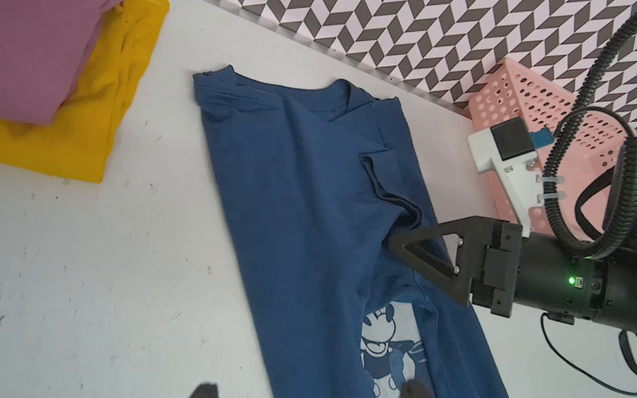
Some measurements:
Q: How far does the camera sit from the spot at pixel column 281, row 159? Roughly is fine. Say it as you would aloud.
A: Three hundred sixty-nine millimetres.
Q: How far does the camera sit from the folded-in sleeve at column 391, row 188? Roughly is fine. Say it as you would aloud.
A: Four hundred thirty-two millimetres.
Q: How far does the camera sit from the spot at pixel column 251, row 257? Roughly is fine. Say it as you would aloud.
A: Three hundred nineteen millimetres.
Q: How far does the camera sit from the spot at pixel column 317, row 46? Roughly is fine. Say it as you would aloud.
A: Four hundred ninety-eight millimetres.
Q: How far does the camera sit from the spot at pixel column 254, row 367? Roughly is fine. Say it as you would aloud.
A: Two hundred eighty-nine millimetres.
